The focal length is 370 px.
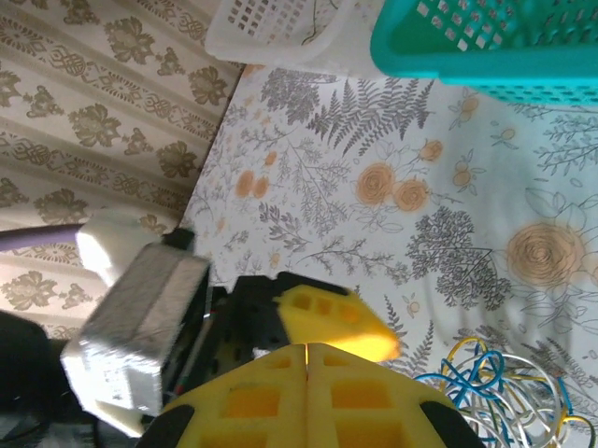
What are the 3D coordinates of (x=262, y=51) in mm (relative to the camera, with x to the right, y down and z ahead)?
(-35, -154, 325)

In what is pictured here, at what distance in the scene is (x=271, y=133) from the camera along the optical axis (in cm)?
47.8

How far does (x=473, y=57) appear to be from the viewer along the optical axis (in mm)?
170

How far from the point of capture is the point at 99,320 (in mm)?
101

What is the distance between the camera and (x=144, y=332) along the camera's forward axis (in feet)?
0.33

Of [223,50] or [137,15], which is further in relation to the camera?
[137,15]

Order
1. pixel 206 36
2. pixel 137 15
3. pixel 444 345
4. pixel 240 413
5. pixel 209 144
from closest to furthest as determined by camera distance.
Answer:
pixel 240 413, pixel 444 345, pixel 206 36, pixel 137 15, pixel 209 144

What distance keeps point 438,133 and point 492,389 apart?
7.52 inches

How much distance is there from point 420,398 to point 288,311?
117mm

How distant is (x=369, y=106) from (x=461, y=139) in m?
0.11

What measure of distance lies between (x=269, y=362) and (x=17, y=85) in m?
0.60

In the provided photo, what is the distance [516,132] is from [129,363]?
0.883ft

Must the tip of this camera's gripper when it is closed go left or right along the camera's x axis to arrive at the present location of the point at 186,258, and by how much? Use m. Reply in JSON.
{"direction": "left", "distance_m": 0.039}

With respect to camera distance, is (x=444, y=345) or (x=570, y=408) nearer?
(x=570, y=408)

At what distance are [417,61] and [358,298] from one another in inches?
5.13

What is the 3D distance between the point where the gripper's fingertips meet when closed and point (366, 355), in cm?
10.0

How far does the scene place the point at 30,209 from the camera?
54.4cm

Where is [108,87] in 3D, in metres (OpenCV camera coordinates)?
(-0.297, -0.210, 0.556)

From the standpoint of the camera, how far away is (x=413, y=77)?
199mm

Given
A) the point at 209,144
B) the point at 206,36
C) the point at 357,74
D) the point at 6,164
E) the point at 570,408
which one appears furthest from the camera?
the point at 209,144

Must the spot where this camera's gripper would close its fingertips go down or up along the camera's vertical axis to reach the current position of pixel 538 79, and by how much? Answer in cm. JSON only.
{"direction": "up", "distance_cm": 9.5}

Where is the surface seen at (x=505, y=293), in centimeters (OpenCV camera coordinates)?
(12.9, 4.4, 22.9)

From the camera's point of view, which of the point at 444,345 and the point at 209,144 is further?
the point at 209,144

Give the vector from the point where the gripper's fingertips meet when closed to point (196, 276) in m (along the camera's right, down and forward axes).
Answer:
(-0.035, -0.019, 0.023)

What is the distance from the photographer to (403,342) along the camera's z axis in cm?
27.0

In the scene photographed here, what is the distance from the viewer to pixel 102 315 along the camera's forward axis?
0.334 feet

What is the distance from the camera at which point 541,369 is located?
0.20 m
